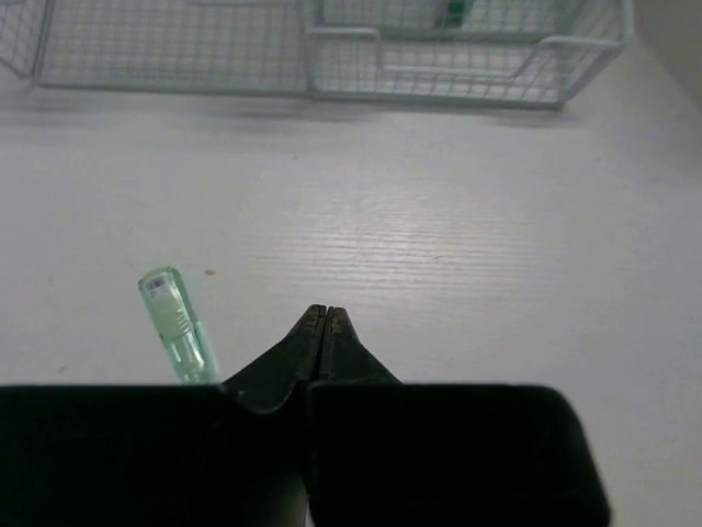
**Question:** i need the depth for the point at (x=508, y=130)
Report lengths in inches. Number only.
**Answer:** 12.1

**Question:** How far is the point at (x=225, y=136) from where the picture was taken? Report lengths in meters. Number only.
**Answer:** 0.316

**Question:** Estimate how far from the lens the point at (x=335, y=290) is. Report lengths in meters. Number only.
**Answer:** 0.295

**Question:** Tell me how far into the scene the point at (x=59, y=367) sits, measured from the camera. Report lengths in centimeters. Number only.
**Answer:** 29.4

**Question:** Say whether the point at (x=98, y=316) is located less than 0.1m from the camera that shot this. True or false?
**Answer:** False.

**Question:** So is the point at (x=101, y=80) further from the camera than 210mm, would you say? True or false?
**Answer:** True.

